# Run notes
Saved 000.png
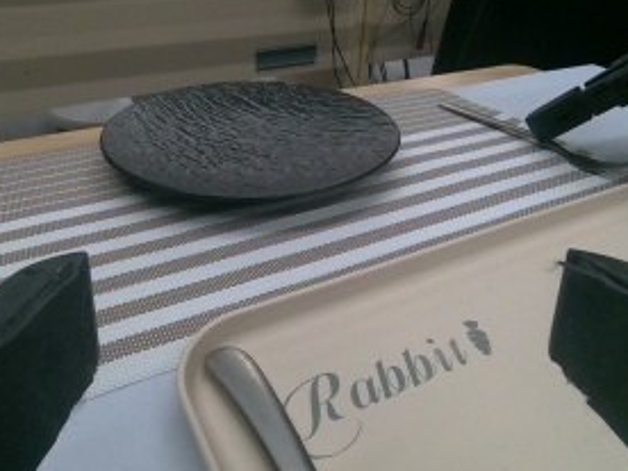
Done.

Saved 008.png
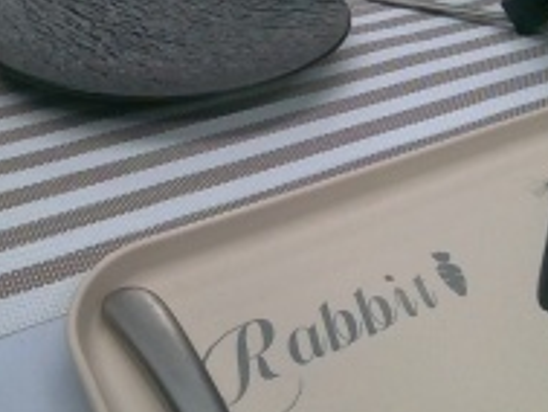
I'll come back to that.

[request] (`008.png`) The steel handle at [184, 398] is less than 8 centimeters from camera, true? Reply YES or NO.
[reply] NO.
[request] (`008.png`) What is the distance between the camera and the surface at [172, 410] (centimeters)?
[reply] 16.8
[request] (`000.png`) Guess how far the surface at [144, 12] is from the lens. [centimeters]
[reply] 128.2
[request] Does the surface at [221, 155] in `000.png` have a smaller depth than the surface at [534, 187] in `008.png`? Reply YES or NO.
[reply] NO.
